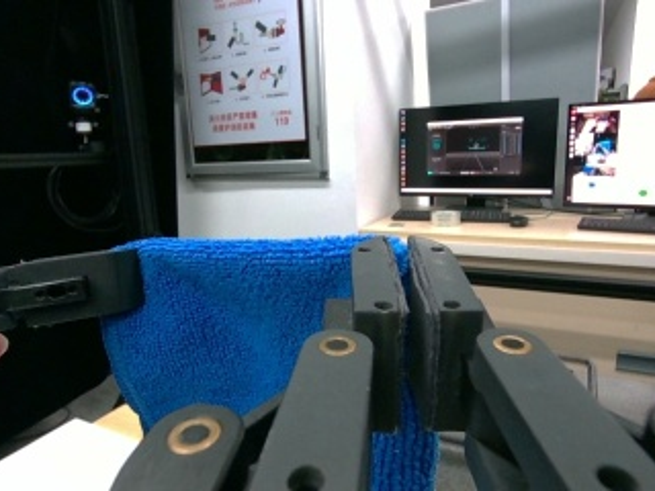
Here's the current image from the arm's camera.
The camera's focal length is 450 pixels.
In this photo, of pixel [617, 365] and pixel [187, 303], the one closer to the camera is pixel [187, 303].
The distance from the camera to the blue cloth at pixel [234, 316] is 0.16 m.
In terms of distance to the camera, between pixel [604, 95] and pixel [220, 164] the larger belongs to pixel [604, 95].
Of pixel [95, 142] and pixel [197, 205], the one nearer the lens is pixel [95, 142].
